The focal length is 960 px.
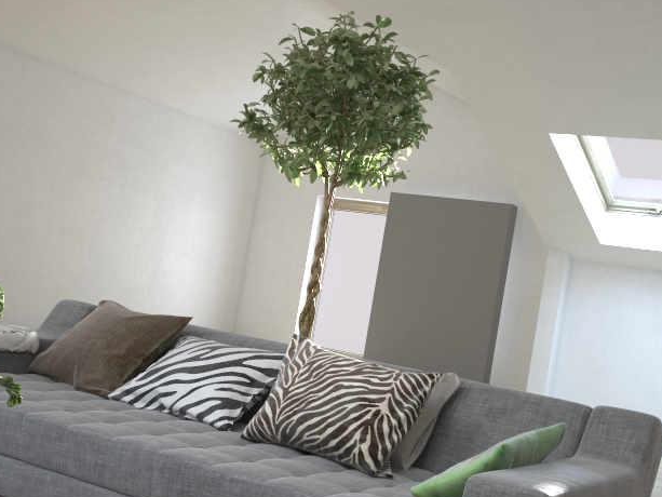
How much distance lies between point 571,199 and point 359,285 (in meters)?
4.28

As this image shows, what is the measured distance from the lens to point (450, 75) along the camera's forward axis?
7897 millimetres

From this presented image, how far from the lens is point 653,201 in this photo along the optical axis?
8.80m

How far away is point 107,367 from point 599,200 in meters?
6.50

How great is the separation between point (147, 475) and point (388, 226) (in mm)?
9097

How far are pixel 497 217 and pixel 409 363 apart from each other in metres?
1.99

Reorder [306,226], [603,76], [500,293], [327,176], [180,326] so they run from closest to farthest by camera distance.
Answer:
[180,326] < [327,176] < [603,76] < [500,293] < [306,226]

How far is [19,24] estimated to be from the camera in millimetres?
9440

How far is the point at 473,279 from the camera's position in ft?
35.6

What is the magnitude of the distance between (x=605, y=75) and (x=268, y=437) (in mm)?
4815

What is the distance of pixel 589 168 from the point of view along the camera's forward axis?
8583 mm

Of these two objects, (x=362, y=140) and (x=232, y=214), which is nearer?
(x=362, y=140)

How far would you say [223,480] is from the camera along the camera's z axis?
2.45 m

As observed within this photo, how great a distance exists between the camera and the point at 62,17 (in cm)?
941

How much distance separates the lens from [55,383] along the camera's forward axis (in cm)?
360

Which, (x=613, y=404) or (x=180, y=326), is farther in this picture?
(x=613, y=404)

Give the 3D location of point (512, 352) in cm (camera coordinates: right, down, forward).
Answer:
(207, 119, 1079)

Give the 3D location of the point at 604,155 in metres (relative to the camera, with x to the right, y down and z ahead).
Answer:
(2.45, -0.84, 8.42)

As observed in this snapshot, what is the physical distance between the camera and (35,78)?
33.1 ft

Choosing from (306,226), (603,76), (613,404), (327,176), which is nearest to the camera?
(327,176)

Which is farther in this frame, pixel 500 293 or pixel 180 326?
pixel 500 293

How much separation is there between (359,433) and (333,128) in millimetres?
1370

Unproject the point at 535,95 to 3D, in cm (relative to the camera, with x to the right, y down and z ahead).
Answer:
(158, -118, 734)
